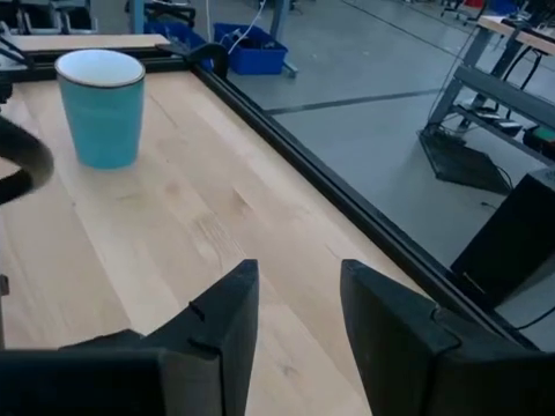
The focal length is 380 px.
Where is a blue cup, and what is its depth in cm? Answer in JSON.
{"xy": [100, 73], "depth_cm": 40.0}
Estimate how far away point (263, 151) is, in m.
0.574
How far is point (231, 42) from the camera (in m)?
2.713
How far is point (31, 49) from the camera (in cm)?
62.6
